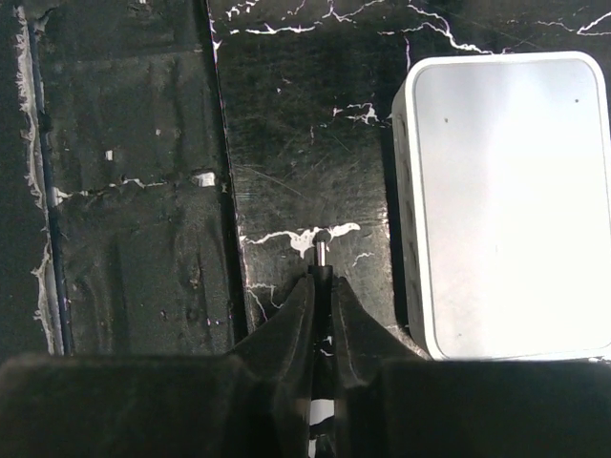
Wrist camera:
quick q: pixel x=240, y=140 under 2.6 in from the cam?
No
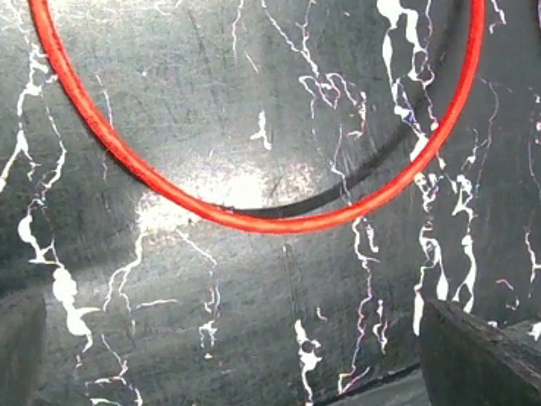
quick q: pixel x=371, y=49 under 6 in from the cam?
No
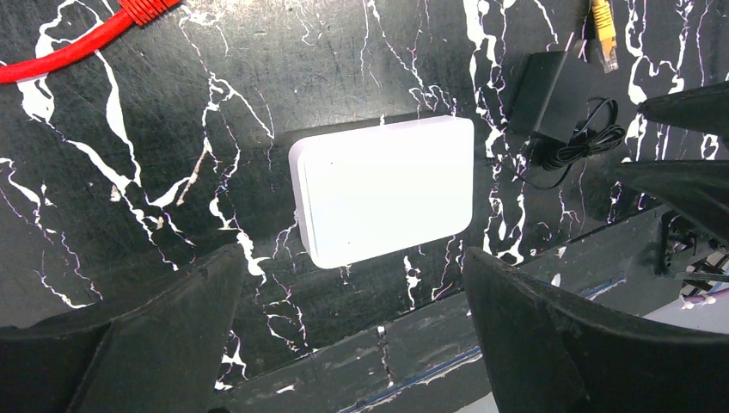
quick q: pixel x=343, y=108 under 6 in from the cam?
No
